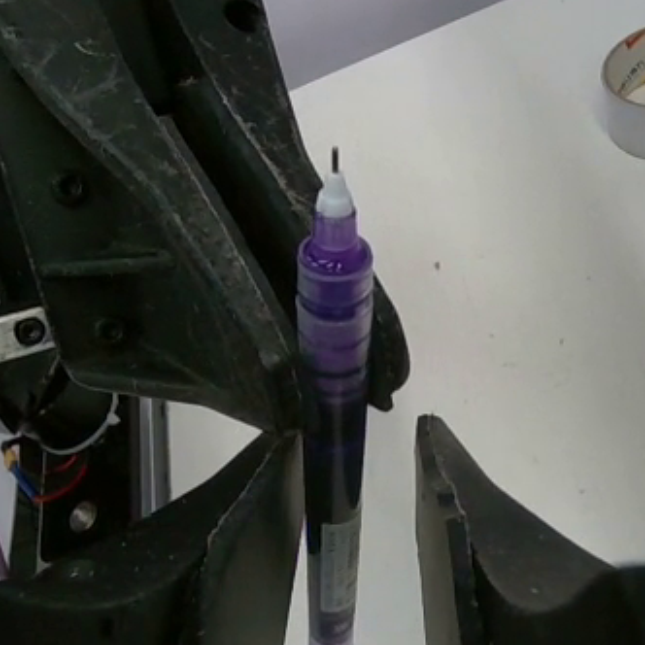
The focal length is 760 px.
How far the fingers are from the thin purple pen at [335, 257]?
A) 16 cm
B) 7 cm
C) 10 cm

B) 7 cm

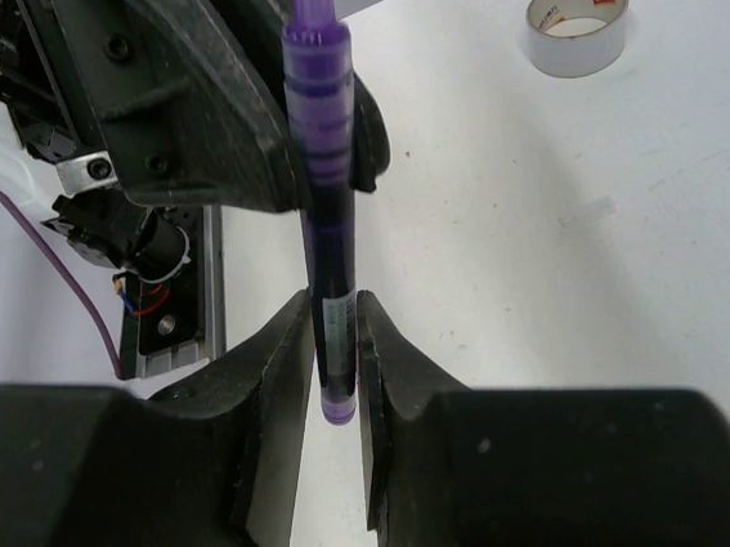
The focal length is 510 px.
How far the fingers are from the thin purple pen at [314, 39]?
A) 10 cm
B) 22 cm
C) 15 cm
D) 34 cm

A) 10 cm

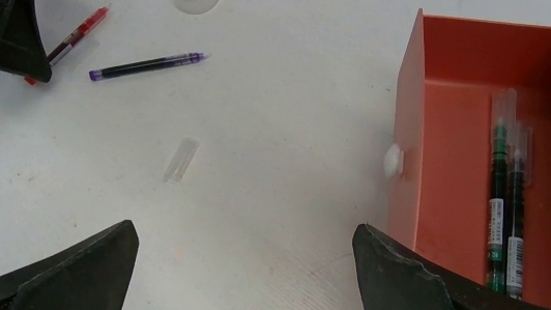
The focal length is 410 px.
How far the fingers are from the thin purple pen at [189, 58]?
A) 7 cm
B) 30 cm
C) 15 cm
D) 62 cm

B) 30 cm

